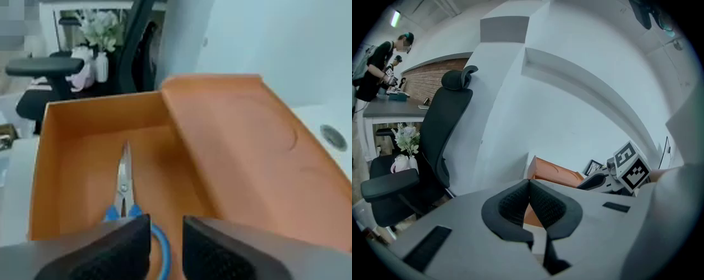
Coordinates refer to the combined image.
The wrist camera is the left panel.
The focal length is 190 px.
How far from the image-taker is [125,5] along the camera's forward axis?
899 millimetres

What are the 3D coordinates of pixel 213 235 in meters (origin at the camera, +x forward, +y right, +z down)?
(0.084, 0.017, 0.044)

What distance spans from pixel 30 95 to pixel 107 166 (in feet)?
2.62

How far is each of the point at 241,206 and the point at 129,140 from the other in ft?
0.50

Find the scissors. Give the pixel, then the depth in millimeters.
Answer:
(125, 180), 197 millimeters

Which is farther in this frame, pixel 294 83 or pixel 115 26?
pixel 115 26

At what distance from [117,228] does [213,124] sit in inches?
4.98

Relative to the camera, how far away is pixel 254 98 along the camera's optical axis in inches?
8.68

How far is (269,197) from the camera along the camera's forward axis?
0.464 feet

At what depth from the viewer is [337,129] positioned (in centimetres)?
36.9

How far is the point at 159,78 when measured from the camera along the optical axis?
0.94m

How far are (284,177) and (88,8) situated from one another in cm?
119.0

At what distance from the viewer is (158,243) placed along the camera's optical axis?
0.17m

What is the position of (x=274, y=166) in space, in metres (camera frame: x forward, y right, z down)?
(0.162, 0.087, 0.024)

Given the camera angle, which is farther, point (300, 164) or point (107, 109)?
point (107, 109)

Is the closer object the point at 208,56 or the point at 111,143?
the point at 111,143

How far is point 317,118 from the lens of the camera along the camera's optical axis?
1.226 ft

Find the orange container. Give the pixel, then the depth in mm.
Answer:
(73, 163), 202 mm

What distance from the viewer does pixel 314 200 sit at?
0.14 meters
